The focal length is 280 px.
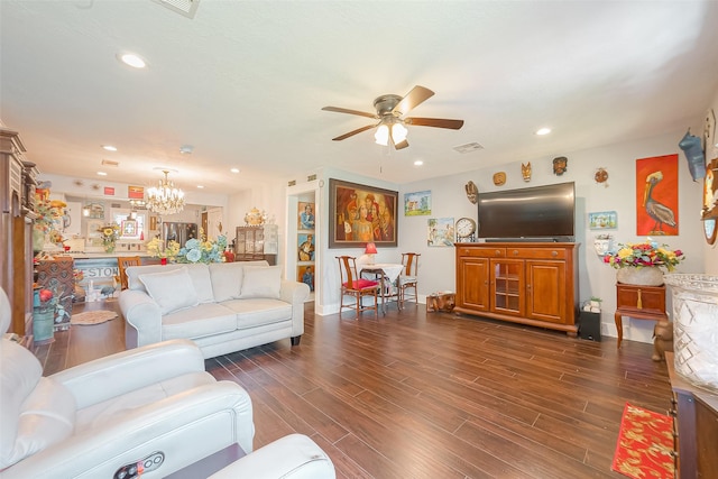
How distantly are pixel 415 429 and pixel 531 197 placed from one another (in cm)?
361

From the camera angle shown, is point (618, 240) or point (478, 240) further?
point (478, 240)

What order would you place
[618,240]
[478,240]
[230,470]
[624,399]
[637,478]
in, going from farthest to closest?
[478,240], [618,240], [624,399], [637,478], [230,470]

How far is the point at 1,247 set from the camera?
2566mm

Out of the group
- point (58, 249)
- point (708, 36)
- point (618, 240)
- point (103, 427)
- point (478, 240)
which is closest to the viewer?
point (103, 427)

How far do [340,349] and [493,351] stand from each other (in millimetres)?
1698

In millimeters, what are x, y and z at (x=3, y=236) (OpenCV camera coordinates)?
(-3291, -31, 2590)

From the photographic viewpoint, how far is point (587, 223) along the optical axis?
152 inches

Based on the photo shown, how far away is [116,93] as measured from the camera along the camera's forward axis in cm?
248

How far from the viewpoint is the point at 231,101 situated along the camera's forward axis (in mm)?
2621

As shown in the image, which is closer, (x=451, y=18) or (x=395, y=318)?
(x=451, y=18)

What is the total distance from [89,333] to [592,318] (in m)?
6.49

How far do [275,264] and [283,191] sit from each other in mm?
1615

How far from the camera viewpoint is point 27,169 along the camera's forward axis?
3324 mm

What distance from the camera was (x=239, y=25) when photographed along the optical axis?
5.62 feet

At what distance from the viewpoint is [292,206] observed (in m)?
5.71

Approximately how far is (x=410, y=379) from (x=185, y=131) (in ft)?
12.1

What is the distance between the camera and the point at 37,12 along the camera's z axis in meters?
1.62

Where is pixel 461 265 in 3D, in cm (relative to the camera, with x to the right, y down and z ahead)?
(168, 42, 458)

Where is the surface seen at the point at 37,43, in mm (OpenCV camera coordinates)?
(-2135, -1304, 1856)

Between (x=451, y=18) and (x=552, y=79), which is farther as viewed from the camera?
(x=552, y=79)

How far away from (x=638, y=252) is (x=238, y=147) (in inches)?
198

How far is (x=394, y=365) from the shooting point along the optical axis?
9.14 ft
